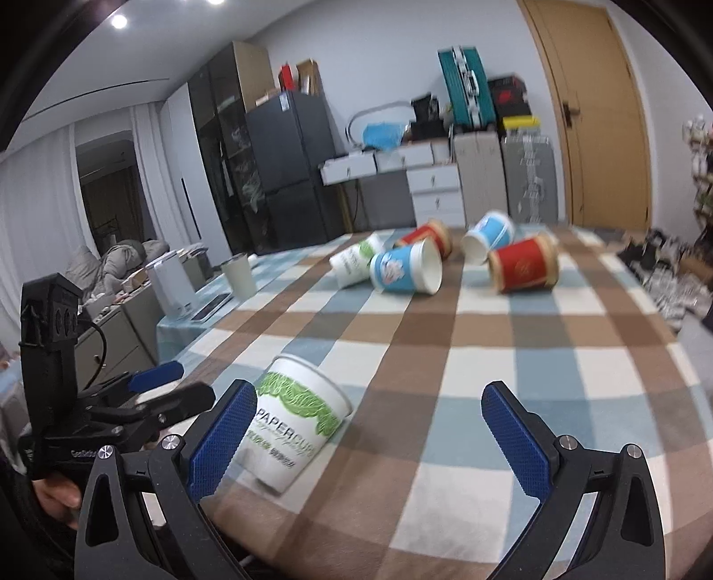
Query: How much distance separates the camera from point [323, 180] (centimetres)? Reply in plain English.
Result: From the lens, point [323, 180] is about 196.6 centimetres away.
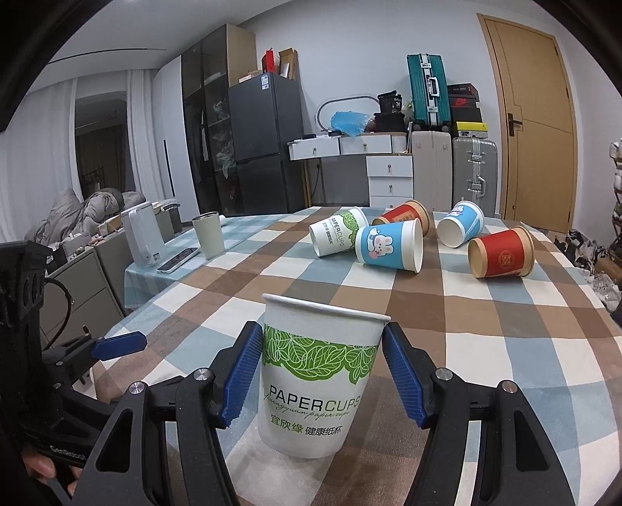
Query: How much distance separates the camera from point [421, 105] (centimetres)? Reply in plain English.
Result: From the lens, point [421, 105] is about 135.0 centimetres away.
